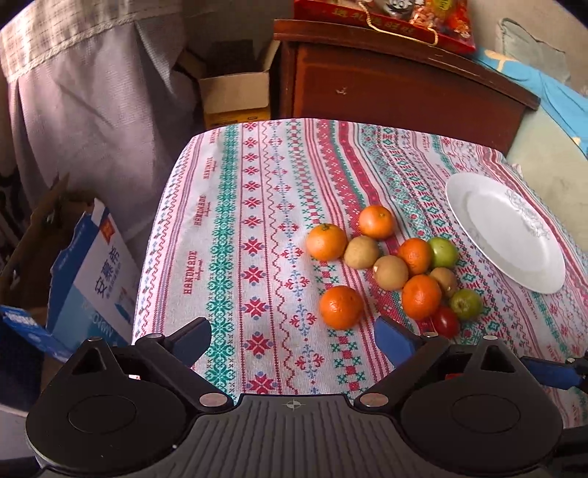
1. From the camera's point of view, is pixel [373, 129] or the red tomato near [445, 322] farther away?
pixel [373, 129]
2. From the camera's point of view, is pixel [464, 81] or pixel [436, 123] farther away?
pixel [436, 123]
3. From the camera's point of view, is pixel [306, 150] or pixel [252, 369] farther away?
pixel [306, 150]
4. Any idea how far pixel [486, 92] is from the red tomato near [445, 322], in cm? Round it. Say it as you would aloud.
forty centimetres
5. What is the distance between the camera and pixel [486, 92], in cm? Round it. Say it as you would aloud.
thirty-one centimetres
